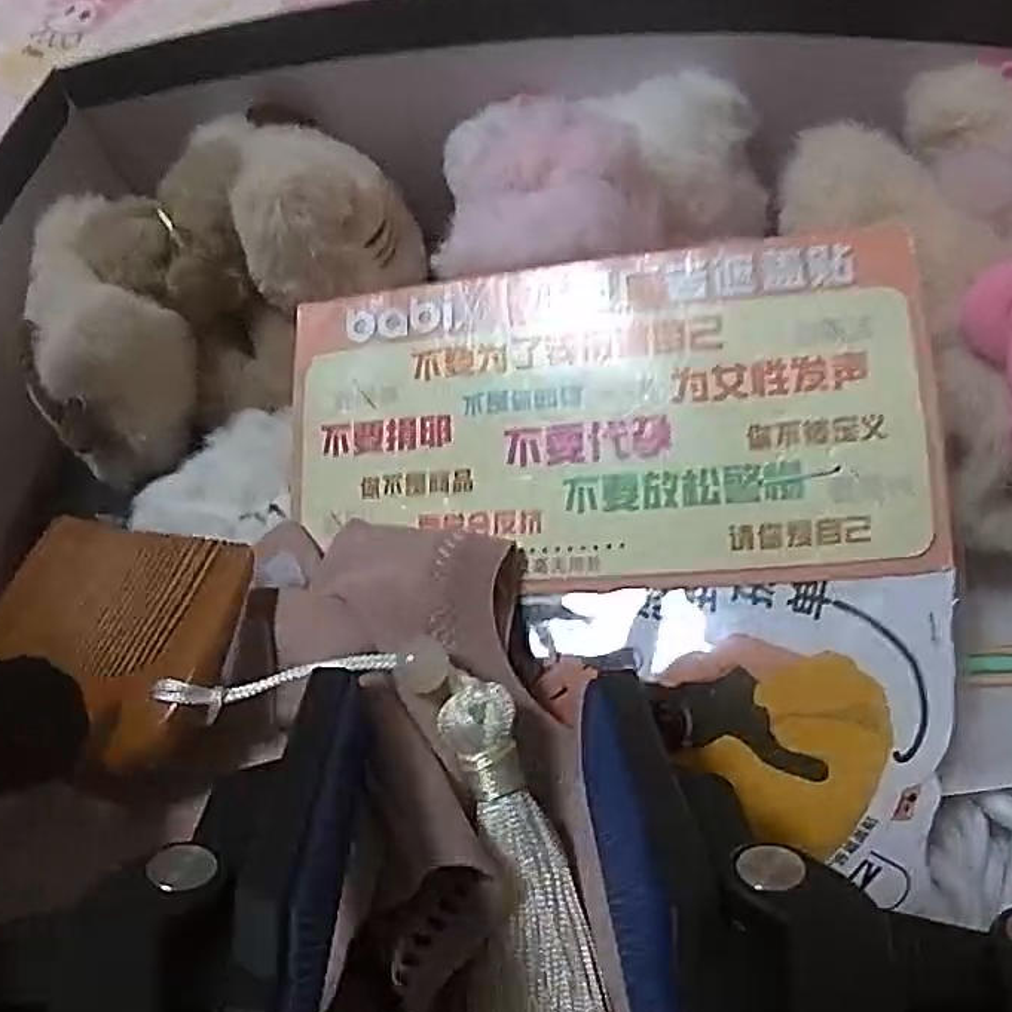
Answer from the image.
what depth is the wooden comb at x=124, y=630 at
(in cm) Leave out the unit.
15.1
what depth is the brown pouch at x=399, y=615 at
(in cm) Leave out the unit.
13.3
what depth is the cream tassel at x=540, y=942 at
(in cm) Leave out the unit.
10.5
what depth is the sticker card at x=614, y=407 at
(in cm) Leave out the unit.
14.0
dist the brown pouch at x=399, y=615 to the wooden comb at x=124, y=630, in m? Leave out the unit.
0.054
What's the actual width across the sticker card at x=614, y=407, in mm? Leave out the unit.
52
